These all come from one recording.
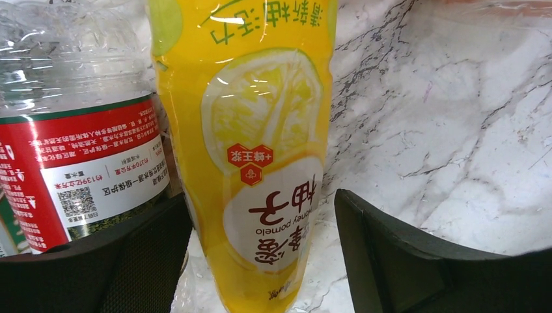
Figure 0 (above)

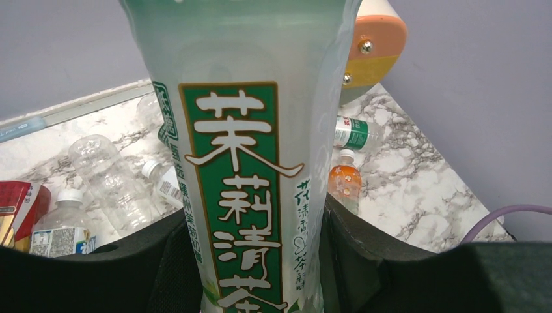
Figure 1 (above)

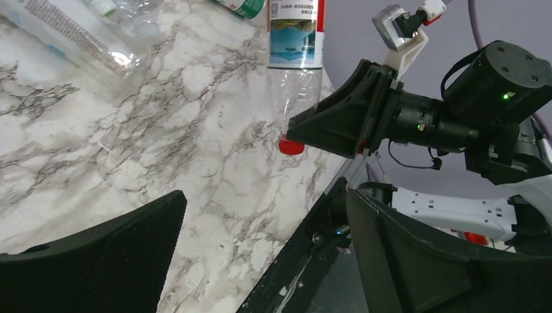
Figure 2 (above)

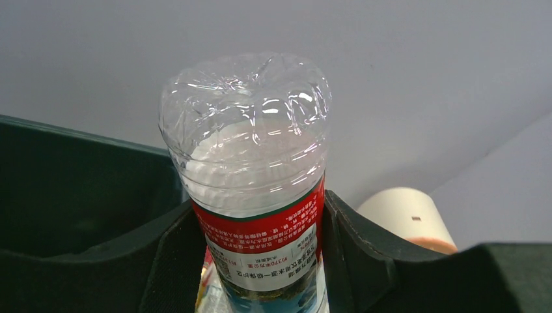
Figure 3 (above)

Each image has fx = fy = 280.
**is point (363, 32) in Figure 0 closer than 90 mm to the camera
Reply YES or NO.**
NO.

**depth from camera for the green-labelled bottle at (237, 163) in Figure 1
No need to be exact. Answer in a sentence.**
From the look of it, the green-labelled bottle at (237, 163) in Figure 1 is 66 mm from the camera.

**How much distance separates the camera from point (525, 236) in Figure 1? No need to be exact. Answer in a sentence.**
Point (525, 236) in Figure 1 has a depth from the camera of 648 mm.

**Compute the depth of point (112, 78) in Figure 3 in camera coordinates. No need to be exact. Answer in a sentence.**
In camera coordinates, point (112, 78) in Figure 3 has a depth of 433 mm.

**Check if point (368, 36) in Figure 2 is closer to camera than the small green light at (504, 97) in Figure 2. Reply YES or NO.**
NO.

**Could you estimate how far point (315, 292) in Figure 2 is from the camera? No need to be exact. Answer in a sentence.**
The depth of point (315, 292) in Figure 2 is 557 mm.

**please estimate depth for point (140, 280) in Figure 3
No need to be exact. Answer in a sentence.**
The estimated depth of point (140, 280) in Figure 3 from the camera is 67 mm.

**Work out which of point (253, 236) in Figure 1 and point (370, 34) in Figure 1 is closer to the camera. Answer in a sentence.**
From the camera's viewpoint, the closer of point (253, 236) in Figure 1 and point (370, 34) in Figure 1 is point (253, 236) in Figure 1.

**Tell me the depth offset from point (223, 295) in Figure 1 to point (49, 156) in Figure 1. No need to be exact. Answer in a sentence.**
Relative to the camera, point (49, 156) in Figure 1 is deeper than point (223, 295) in Figure 1 by 369 mm.

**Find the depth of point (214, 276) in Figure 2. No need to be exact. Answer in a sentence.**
The depth of point (214, 276) in Figure 2 is 416 mm.

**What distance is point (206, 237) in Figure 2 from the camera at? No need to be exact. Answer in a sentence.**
Point (206, 237) in Figure 2 appears at a camera distance of 420 mm.

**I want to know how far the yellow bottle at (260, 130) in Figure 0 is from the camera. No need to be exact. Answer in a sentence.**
The z-distance from the camera to the yellow bottle at (260, 130) in Figure 0 is 85 mm.

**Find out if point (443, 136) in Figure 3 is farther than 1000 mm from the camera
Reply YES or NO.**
NO.

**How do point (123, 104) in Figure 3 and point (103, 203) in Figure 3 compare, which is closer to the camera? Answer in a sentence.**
Of point (123, 104) in Figure 3 and point (103, 203) in Figure 3, nearest the camera position is point (103, 203) in Figure 3.

